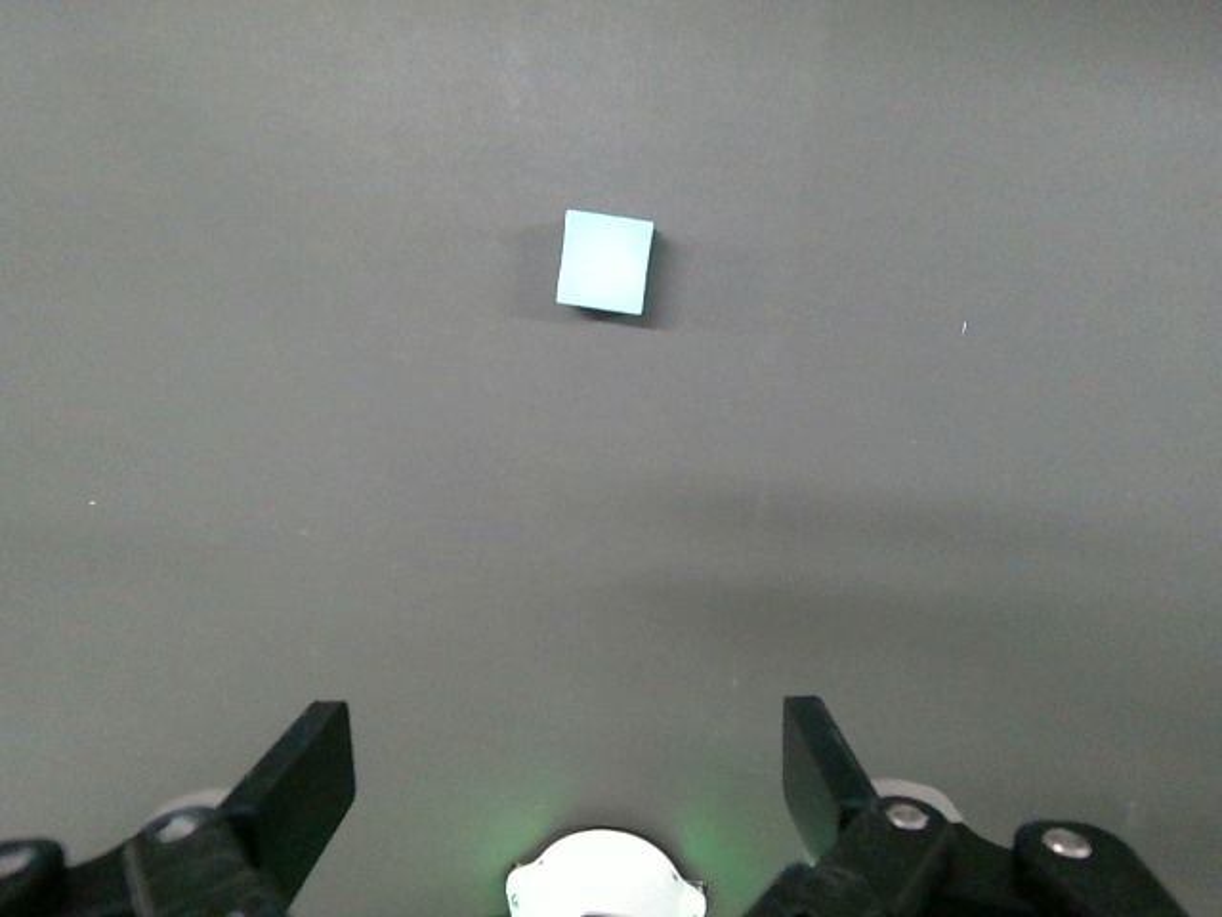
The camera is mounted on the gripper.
Tell me if the light blue block would slide into a 0.1 m opening without touching the sides.
=> Yep.
